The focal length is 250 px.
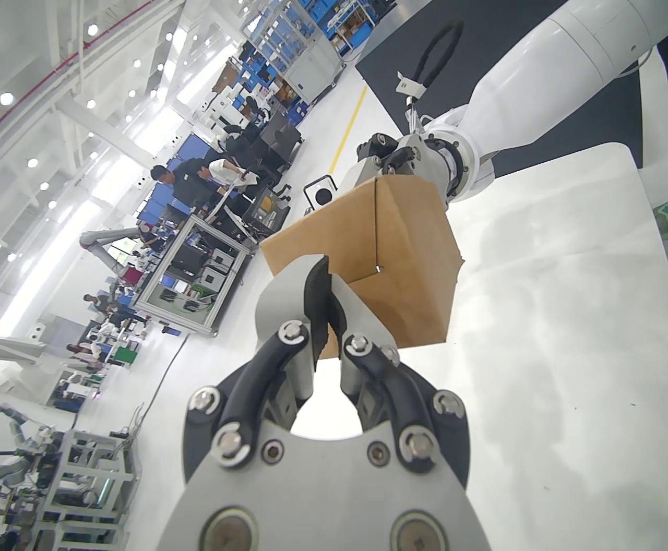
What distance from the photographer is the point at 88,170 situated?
19.747 ft

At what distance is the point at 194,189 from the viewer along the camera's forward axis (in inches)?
112.27

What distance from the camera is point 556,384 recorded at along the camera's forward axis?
0.945ft

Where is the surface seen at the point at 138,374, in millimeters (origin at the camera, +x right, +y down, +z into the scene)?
(-3818, 1967, 4880)

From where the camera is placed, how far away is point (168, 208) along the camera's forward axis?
11.014 feet

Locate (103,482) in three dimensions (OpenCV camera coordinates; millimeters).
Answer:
(-2545, 2333, 2552)

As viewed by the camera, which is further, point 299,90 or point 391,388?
point 299,90

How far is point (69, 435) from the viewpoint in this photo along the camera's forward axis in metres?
2.94

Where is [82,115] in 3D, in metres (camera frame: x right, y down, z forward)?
(-5.468, -3.659, 5.066)

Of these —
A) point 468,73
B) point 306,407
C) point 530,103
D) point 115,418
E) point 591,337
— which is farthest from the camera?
point 115,418

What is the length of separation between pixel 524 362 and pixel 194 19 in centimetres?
921.9

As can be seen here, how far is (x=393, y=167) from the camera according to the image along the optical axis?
172mm

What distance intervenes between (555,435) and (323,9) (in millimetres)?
7720

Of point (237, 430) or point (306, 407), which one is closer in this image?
point (237, 430)

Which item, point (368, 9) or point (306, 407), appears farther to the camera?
point (368, 9)

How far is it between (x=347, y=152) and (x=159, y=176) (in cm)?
220.7

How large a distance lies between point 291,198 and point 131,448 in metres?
4.08

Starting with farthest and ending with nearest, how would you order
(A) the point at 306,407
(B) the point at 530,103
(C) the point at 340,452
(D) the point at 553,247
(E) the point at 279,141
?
(E) the point at 279,141 → (A) the point at 306,407 → (D) the point at 553,247 → (B) the point at 530,103 → (C) the point at 340,452

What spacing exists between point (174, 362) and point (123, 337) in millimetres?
4189

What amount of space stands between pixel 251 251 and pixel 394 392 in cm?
351.3

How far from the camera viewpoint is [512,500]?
0.26 metres

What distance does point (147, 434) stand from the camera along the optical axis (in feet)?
9.87

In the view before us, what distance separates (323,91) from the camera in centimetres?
540.3
